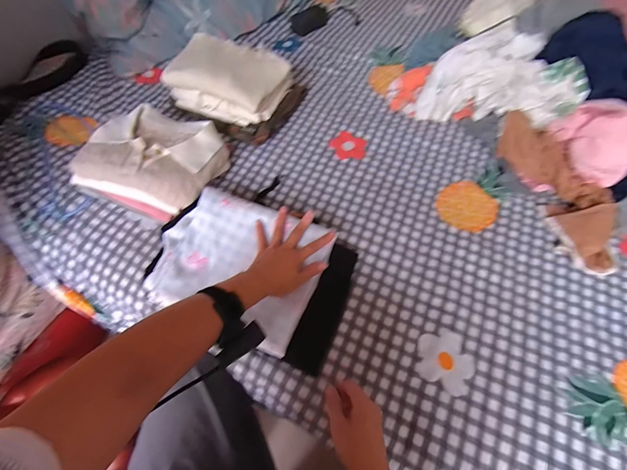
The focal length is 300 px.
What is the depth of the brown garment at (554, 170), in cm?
61.9
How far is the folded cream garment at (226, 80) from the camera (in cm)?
72.4
